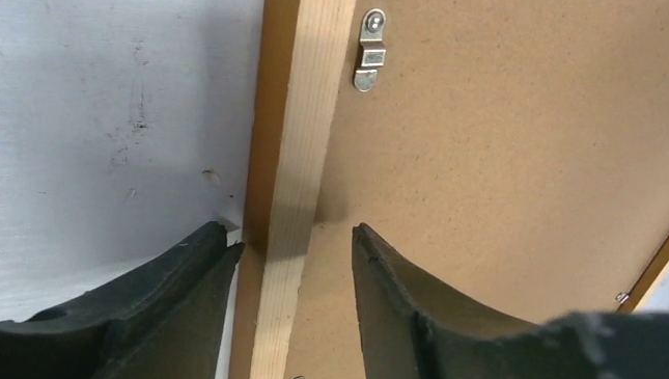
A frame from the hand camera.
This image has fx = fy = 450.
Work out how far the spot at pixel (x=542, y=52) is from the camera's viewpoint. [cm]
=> Approximately 17.5 cm.
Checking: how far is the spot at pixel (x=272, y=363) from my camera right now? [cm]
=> Roughly 17.9 cm.
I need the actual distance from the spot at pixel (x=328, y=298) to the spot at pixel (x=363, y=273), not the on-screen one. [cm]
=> Straight line: 7.8 cm.
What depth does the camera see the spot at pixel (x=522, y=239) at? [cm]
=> Close to 24.8 cm.
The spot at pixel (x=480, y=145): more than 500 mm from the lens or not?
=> No
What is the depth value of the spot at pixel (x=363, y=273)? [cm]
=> The camera is 11.7 cm from the spot at pixel (x=363, y=273).
